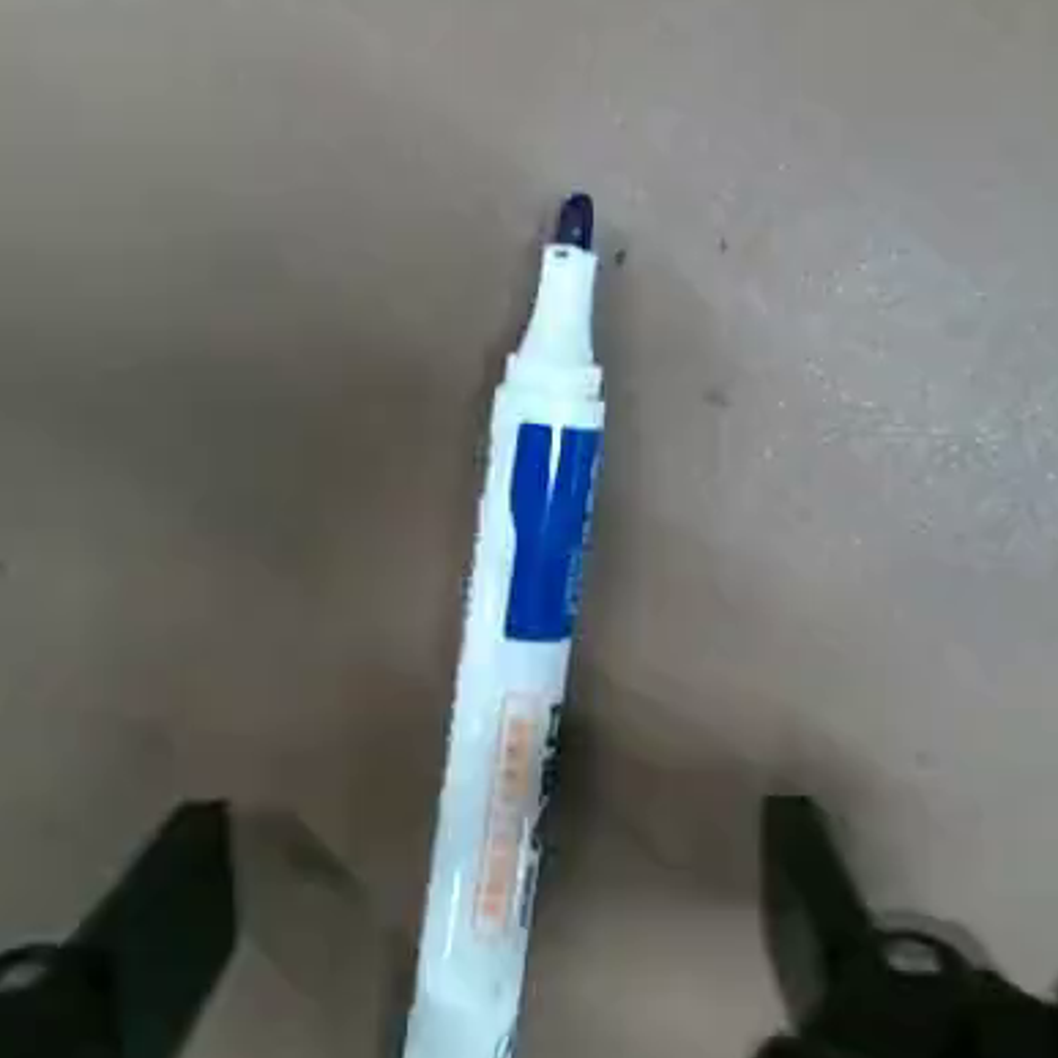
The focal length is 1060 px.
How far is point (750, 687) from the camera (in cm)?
14.9
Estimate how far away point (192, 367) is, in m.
0.147
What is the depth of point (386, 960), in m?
0.153
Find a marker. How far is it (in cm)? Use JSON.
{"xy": [518, 693], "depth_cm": 13.9}
